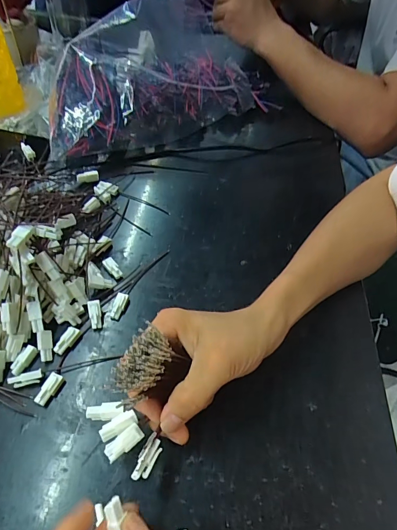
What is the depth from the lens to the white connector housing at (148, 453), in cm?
21.3
